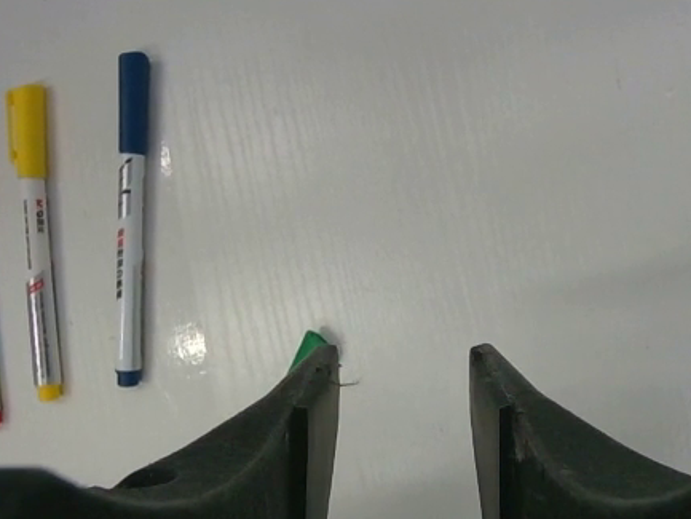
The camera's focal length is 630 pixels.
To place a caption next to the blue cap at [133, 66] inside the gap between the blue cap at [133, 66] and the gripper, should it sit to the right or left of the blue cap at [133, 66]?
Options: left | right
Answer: right
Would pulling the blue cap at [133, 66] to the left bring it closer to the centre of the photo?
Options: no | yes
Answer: no
